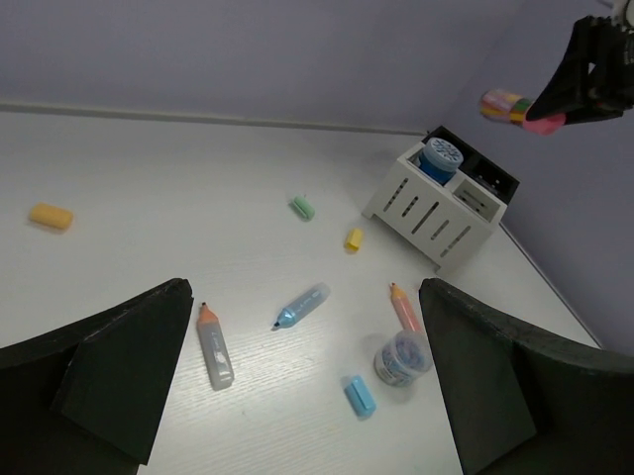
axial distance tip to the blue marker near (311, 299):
19.0 cm
